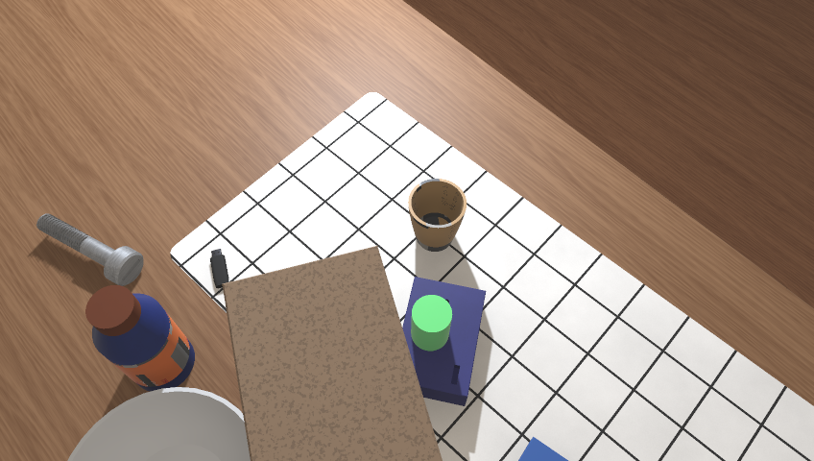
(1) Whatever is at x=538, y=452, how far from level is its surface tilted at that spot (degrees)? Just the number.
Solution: 0
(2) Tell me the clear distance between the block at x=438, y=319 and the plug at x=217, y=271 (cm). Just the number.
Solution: 14.9
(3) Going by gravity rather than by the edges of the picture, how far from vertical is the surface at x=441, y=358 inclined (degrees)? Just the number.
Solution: 90
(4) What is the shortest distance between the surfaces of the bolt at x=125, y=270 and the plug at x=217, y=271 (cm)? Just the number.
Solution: 5.3
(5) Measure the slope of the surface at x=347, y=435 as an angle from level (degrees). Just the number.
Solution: 0
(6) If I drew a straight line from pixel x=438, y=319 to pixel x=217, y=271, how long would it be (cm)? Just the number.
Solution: 19.8
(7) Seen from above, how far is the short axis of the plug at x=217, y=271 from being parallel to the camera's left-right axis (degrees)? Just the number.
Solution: 18
